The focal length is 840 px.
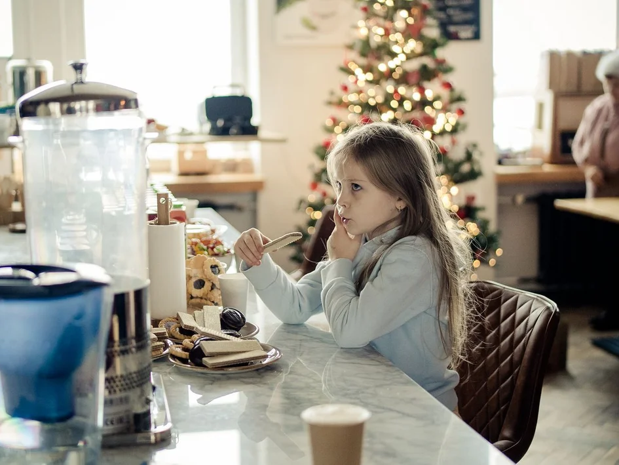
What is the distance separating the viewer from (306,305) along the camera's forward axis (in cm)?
169

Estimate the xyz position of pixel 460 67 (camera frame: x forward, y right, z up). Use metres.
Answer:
(5.17, 0.92, 1.01)

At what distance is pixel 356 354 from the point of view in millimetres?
1438

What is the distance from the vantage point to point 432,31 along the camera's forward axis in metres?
5.12

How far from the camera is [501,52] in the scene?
18.5 ft

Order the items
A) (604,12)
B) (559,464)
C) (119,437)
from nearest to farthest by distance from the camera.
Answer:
(119,437) → (559,464) → (604,12)

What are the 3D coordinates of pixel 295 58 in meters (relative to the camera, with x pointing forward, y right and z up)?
(4.96, -0.08, 1.03)

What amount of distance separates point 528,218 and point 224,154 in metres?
2.04

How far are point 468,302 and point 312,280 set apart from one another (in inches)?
13.3

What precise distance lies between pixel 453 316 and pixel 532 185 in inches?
163

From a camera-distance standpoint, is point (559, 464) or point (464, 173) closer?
point (559, 464)

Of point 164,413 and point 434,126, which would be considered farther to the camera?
point 434,126

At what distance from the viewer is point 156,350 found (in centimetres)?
137

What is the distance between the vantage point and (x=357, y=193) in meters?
1.67

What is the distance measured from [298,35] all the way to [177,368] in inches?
152

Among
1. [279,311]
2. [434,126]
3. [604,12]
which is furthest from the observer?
[604,12]

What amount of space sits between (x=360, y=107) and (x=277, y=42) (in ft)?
2.23

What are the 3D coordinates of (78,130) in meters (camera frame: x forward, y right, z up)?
(1.15, -0.32, 0.14)

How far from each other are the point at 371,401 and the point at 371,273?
0.46 m

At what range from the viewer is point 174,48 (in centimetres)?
515

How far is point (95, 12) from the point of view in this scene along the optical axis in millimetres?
4996

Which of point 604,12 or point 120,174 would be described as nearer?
point 120,174

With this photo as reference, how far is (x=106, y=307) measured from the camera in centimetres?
86
